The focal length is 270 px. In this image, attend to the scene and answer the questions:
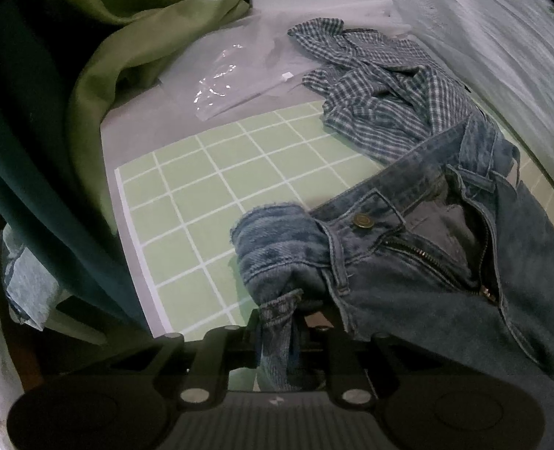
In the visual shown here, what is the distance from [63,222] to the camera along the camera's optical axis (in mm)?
263

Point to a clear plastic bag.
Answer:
(232, 80)

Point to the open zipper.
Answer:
[435, 262]

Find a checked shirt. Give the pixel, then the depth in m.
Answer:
(379, 95), 0.324 m

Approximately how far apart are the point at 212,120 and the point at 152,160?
0.081 meters

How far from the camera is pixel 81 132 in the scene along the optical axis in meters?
0.271

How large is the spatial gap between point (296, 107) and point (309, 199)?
0.139 m

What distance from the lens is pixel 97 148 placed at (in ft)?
0.943

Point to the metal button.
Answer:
(362, 220)

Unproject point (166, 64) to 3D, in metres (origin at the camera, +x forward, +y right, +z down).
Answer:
(0.325, -0.156, -0.231)

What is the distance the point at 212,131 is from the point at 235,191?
8.7 cm

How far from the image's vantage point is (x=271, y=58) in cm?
36.2

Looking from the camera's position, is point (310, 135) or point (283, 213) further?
point (310, 135)

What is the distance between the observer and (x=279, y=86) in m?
0.334

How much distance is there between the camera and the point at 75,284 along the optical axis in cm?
37.3

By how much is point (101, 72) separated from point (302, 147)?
0.272 m

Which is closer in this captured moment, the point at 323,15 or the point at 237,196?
the point at 237,196

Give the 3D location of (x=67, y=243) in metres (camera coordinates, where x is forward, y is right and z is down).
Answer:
(0.279, -0.267, 0.017)

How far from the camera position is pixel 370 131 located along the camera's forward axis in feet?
0.947

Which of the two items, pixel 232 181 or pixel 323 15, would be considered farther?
pixel 323 15

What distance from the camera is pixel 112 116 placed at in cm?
29.2

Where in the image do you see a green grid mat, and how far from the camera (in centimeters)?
[210, 190], 23.4 centimeters
